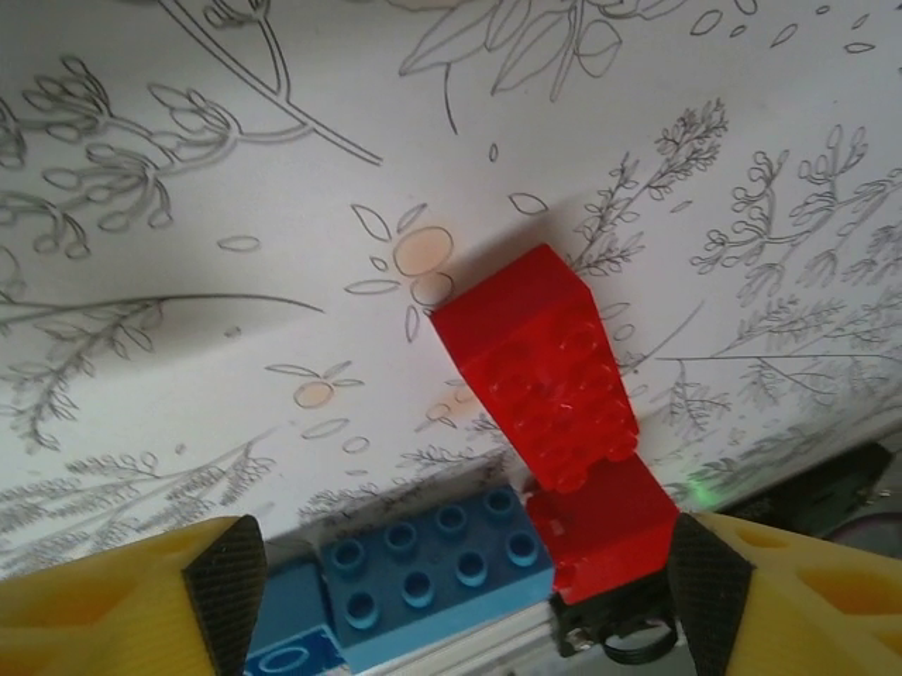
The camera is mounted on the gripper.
If you tore the picture into two strips with a vertical tear separating the small red brick at x=609, y=528 from the blue brick at x=423, y=562, which strip would the blue brick at x=423, y=562 be on, the left or right strip?
left

Taking horizontal pixel position as a number rising toward the right, does the small red brick at x=609, y=528 score lower than the blue brick at x=423, y=562?
no

